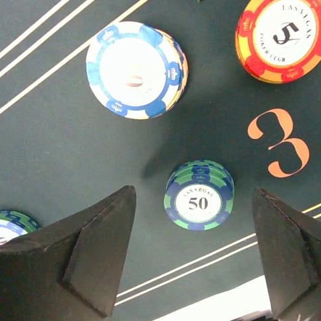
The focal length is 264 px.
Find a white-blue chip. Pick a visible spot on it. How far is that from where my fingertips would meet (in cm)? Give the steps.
Where the fingertips would meet: pixel (194, 193), depth ~ 14.9 cm
White-blue chip: pixel (135, 70), depth ~ 11.1 cm
Ahead = object depth - fingertip depth = 11.1 - 14.9 = -3.8 cm
Right of the fingertips ~ -2.4 cm
Down from the fingertips ~ -5.6 cm
Distance = sqrt(ahead**2 + right**2 + down**2) = sqrt((-3.8)**2 + (-2.4)**2 + (-5.6)**2) = 7.2 cm
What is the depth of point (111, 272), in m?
0.110
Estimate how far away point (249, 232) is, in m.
0.179
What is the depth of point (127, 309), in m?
0.215
